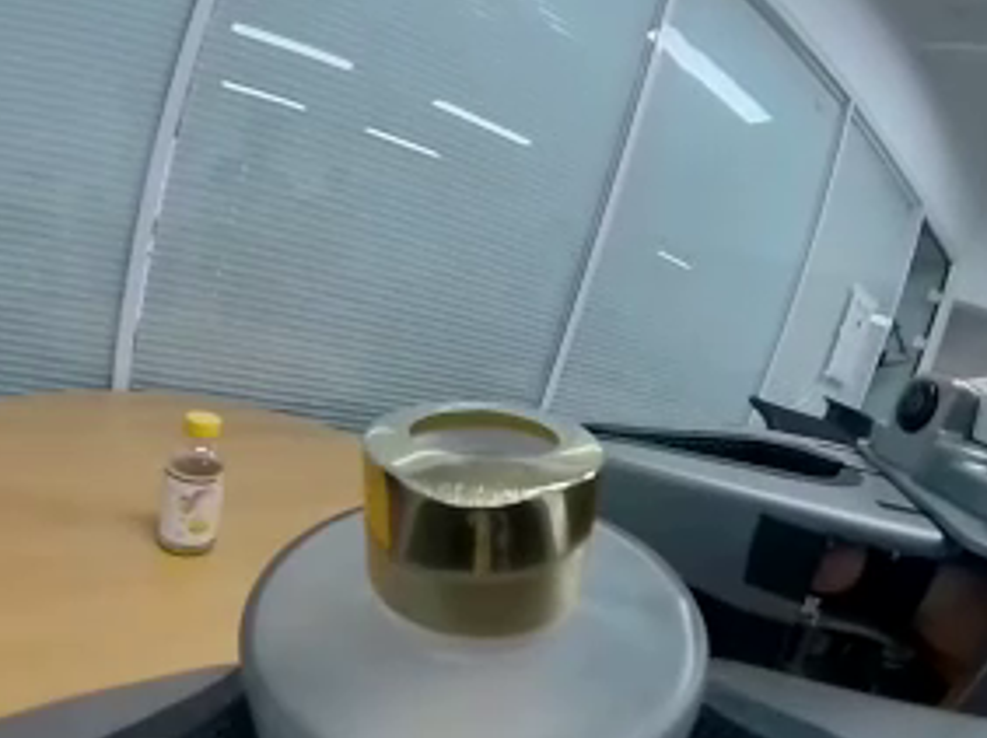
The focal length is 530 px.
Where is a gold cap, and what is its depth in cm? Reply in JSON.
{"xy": [481, 494], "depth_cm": 5.0}
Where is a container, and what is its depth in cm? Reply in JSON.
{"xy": [474, 666], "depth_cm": 5.8}
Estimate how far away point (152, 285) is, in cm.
98.5
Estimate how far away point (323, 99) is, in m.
1.007
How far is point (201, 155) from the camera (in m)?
0.943
